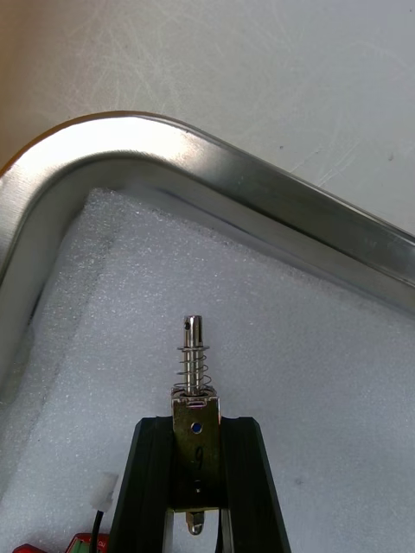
Q: Determine whether the point at (398, 364) or the point at (109, 136) is closer to the camera.
A: the point at (109, 136)
Q: Say the depth of the white-lined metal tray seen at (259, 185).
A: approx. 8.3 cm
Q: How far away does the point at (156, 181) sit from the point where this was shot?
A: approx. 9.1 cm
Q: The point at (42, 256) — depth?
A: approx. 9.7 cm
Q: Which one is farther, camera-wise: the point at (80, 540) or the point at (31, 169)?
A: the point at (80, 540)
Q: Looking at this photo, what's the depth of the point at (181, 529)?
A: approx. 12.5 cm
Q: How far apart, point to point, are the point at (80, 540) and the white-lined metal tray seen at (259, 185)?
A: approx. 13.5 cm
